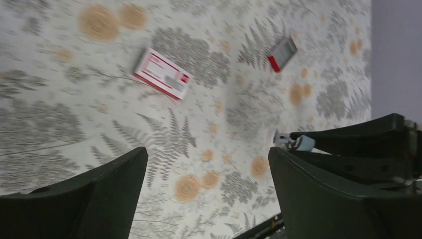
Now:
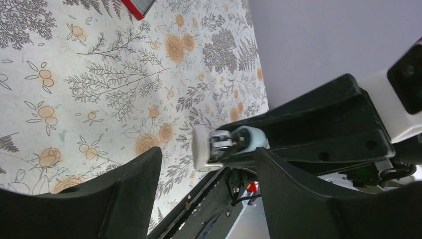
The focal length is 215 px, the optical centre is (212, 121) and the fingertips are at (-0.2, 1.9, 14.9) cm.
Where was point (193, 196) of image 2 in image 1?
[279, 218]
